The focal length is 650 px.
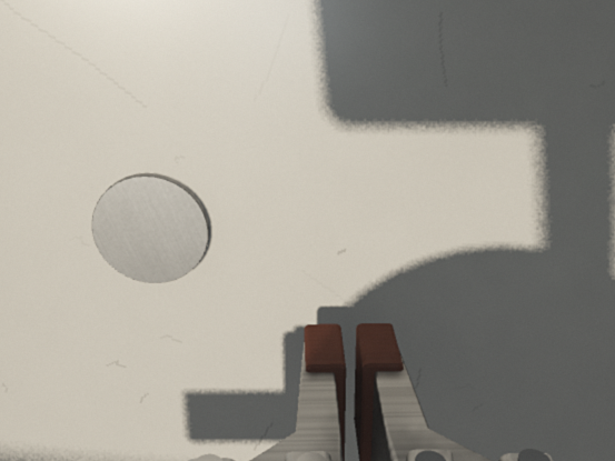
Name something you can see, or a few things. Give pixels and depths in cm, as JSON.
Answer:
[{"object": "coin", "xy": [150, 228], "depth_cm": 13.2}]

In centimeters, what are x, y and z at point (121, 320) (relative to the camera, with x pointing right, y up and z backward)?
(-4.1, -2.0, -14.3)

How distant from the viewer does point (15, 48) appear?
0.121 m

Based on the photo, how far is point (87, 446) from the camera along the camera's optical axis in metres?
0.156

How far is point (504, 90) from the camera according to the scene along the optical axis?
12.4 centimetres

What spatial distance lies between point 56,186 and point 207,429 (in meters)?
0.067

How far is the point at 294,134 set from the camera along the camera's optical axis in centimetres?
12.7

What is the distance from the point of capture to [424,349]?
0.146 m

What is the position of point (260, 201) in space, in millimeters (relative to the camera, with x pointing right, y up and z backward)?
(-10, 6, -132)

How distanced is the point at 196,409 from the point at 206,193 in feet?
0.177

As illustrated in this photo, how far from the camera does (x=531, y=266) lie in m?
0.138

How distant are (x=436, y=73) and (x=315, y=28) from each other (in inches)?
0.97

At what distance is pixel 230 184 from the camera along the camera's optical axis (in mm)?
131

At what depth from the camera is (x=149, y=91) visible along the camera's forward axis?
12.4 cm
